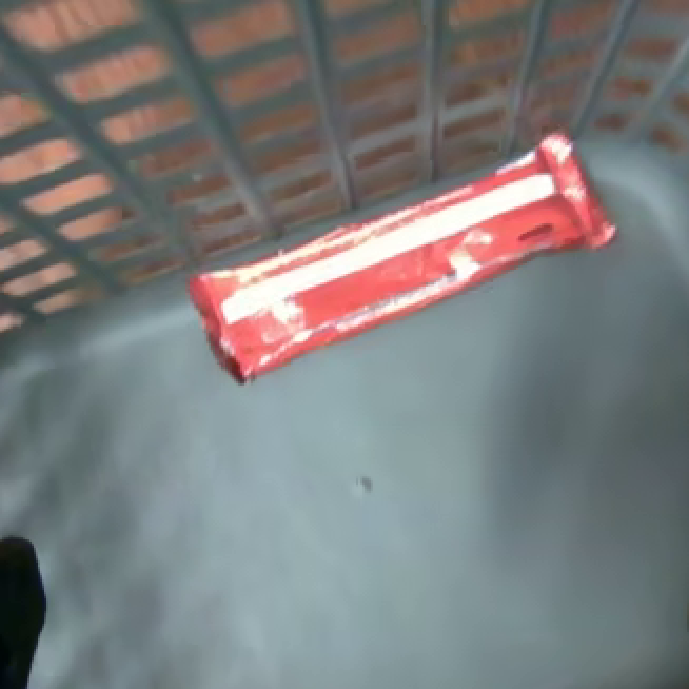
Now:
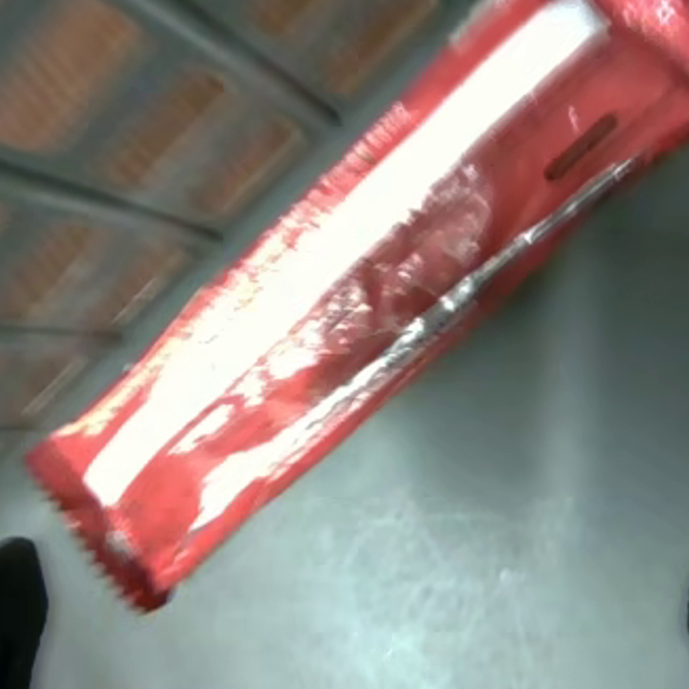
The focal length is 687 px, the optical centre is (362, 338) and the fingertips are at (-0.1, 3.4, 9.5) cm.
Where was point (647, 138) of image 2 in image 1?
[559, 238]
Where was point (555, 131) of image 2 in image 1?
[526, 221]
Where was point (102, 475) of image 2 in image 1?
[232, 305]
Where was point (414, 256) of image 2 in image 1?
[456, 248]
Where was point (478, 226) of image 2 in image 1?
[486, 246]
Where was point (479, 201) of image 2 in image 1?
[490, 236]
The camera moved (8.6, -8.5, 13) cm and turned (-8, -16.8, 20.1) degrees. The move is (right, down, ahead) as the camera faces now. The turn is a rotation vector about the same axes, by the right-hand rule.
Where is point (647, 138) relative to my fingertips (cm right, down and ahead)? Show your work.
In image 1: (559, 238)
Lens distortion: small
Without the rotation = (559, 238) rotated by (8, 16.8, -20.1) degrees = (737, 5)
Shift in y = 5 - 138 = -133 px
Pixels from centre = 5 - 338 = -333 px
Depth = (focal length * move down - pixels from centre * move ahead) / shift = (687 * (-8.5) - (-333) * 13) / (-133) = (-5839.5 - (-4329)) / (-133) = -1510.5 / (-133) = 11.4 cm
Right of the camera = (x - centre x) * depth / focal length = (647 - 362) * 11.4 / 687 = 4.7 cm
Down from the camera = (y - centre y) * depth / focal length = (138 - 338) * 11.4 / 687 = -3.3 cm
From the fingertips = (right, down, depth) - fingertips = (4.7, -3.3, 11.4) - (-0.1, 3.4, 9.5) = (4.8, -6.7, 1.9) cm
Would the fingertips close on that exact spot? no
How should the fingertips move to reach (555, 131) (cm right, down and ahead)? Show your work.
In image 1: (526, 221)
Lens distortion: small
Without the rotation = (526, 221) rotated by (8, 16.8, -20.1) degrees = (690, 4)
Shift in x = 690 - 555 = 135 px
Pixels from centre = 690 - 362 = 328 px
Depth = (focal length * move right - pixels from centre * move ahead) / shift = (687 * 8.6 - 328 * 13) / 135 = (5908.2 - 4264) / 135 = 1644.2 / 135 = 12.2 cm
Right of the camera = (x - centre x) * depth / focal length = (555 - 362) * 12.2 / 687 = 3.4 cm
Down from the camera = (y - centre y) * depth / focal length = (131 - 338) * 12.2 / 687 = -3.7 cm
From the fingertips = (right, down, depth) - fingertips = (3.4, -3.7, 12.2) - (-0.1, 3.4, 9.5) = (3.5, -7.1, 2.7) cm
Would the fingertips close on that exact spot? no
